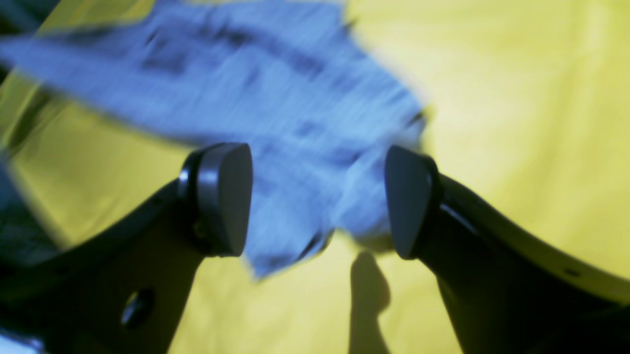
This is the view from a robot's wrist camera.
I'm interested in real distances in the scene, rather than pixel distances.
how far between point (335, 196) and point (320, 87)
around 13.0 cm
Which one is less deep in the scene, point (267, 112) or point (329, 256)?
point (329, 256)
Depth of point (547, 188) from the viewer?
around 20.3 cm
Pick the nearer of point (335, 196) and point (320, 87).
point (335, 196)
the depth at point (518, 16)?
around 26.7 cm
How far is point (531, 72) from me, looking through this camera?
around 24.2 cm
